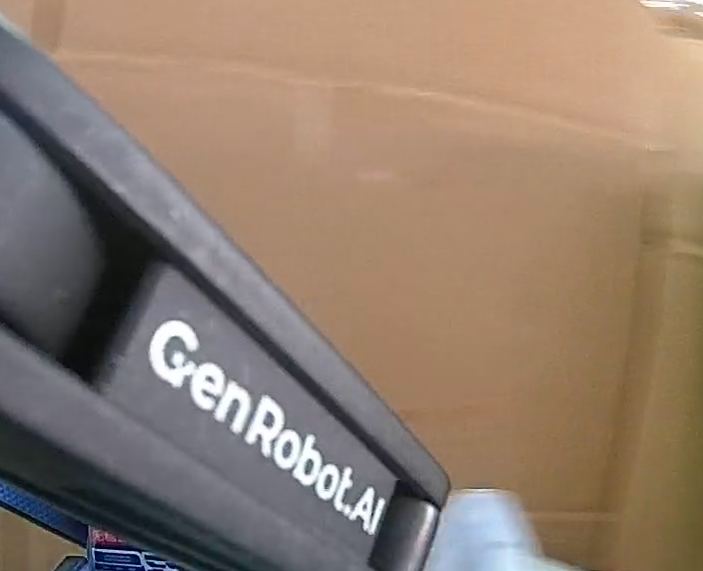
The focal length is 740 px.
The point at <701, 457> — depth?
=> 40.9 cm.
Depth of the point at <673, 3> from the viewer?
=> 40.4 cm.
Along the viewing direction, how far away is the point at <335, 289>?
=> 36.0 cm.
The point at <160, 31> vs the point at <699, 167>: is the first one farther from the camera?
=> No.
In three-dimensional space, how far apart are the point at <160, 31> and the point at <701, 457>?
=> 38.3 cm.
